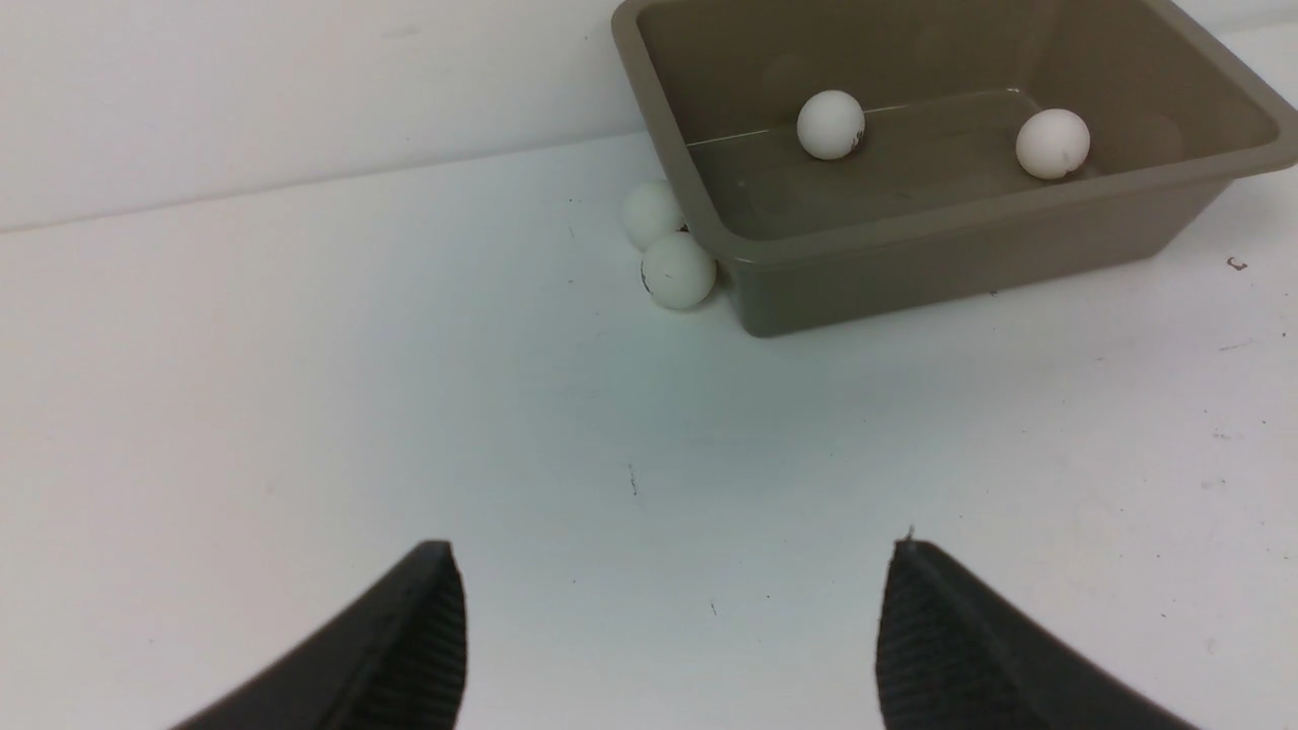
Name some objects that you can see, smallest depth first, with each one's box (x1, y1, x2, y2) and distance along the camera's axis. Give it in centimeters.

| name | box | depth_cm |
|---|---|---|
| white ball | [641, 232, 716, 309] | 46.0 |
| white ball | [622, 179, 684, 250] | 48.4 |
| white ball | [1016, 108, 1091, 179] | 51.8 |
| white ball | [797, 90, 865, 160] | 52.9 |
| gray plastic bin | [612, 0, 1298, 336] | 53.6 |

